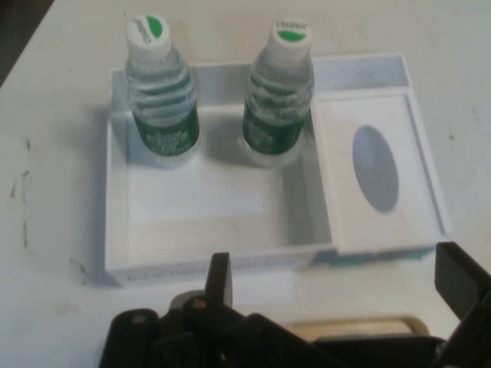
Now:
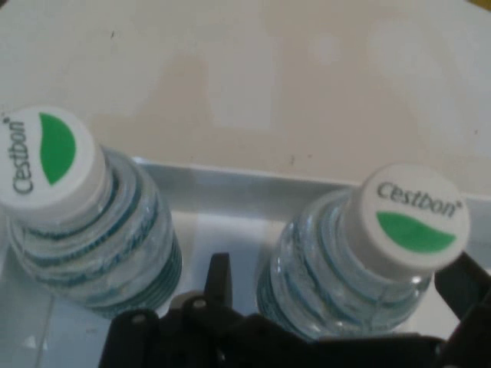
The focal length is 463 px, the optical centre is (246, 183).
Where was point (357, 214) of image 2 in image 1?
[270, 35]
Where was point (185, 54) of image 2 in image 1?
[171, 15]
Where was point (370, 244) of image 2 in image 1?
[277, 44]
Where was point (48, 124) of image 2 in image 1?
[150, 20]
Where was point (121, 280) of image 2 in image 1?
[178, 103]
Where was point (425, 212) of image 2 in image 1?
[294, 28]
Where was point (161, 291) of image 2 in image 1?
[193, 128]
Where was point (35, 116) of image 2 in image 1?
[143, 17]
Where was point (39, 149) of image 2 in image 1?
[148, 28]
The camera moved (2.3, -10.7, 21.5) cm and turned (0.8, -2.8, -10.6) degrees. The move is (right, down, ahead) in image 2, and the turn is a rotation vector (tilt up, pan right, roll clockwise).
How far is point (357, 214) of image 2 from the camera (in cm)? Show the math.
Same point in image 1: (270, 35)
Lens distortion: small
Without the rotation = (270, 35) rotated by (-0.8, 2.8, 10.6) degrees = (319, 50)
Disparity in y = 50 − 214 = -164 px
Pixels from centre = 50 − 183 = -133 px
Depth = (focal length × move down − pixels from centre × move ahead) / disparity = (463 × (-10.7) − (-133) × 21.5) / (-164) = (-4954.1 − (-2859.5)) / (-164) = -2094.6 / (-164) = 12.8 cm
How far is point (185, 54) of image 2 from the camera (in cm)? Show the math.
Same point in image 1: (171, 15)
Lens distortion: small
Without the rotation = (171, 15) rotated by (-0.8, 2.8, 10.6) degrees = (225, 14)
Disparity in x = 225 − 185 = 40 px
Pixels from centre = 225 − 246 = -21 px
Depth = (focal length × move right − pixels from centre × move ahead) / disparity = (463 × 2.3 − (-21) × 21.5) / 40 = (1064.9 − (-451.5)) / 40 = 1516.4 / 40 = 37.9 cm
